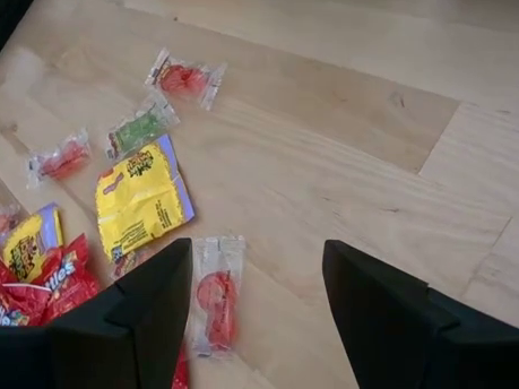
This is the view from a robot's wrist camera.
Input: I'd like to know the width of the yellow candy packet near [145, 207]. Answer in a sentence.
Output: Edge to edge, the yellow candy packet near [145, 207] spans 75 millimetres.
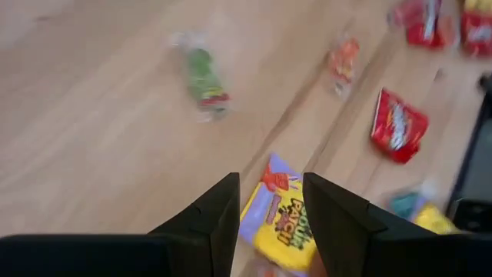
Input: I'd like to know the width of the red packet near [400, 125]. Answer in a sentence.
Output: Edge to edge, the red packet near [400, 125] spans 61 millimetres.
